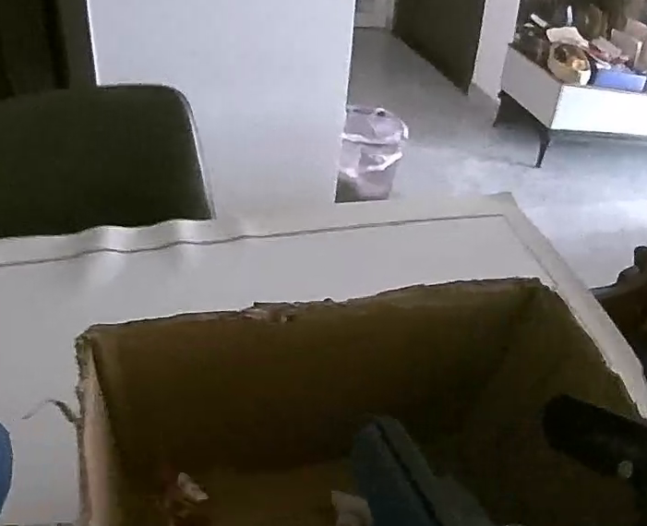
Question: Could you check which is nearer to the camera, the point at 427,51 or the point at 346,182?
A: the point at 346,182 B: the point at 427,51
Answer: A

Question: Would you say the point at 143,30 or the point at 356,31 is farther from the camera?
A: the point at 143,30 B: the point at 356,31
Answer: B

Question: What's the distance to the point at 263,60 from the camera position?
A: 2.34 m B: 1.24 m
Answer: B

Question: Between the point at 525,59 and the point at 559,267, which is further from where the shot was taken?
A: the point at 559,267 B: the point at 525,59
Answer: B

